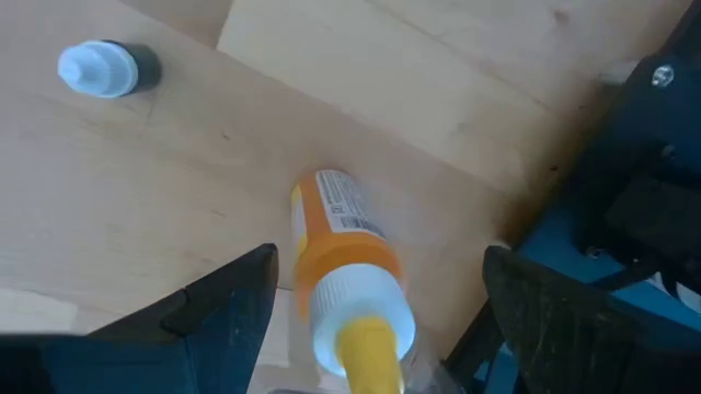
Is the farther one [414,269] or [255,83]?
[414,269]

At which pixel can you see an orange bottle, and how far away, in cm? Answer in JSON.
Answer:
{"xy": [345, 268], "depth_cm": 9.5}

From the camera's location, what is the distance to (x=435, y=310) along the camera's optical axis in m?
0.218

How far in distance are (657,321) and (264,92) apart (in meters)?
0.147

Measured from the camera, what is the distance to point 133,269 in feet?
0.577

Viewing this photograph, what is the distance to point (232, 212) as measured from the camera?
17.3 centimetres

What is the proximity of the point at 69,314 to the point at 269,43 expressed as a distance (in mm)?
169

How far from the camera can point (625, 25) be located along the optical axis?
0.171m

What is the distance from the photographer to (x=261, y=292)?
0.299 feet

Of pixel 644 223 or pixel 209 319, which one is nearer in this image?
pixel 209 319

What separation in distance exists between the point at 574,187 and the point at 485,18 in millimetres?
90

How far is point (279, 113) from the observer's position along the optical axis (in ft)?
0.523

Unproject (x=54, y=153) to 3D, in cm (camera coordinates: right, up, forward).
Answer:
(-12.6, 1.8, 15.0)

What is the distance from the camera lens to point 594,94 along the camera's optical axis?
0.181 metres

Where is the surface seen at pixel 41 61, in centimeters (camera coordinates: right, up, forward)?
(-12.0, 5.2, 13.7)

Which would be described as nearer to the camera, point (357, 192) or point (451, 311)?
point (357, 192)

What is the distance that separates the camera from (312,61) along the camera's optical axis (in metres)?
0.154

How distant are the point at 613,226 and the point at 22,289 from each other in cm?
28.3
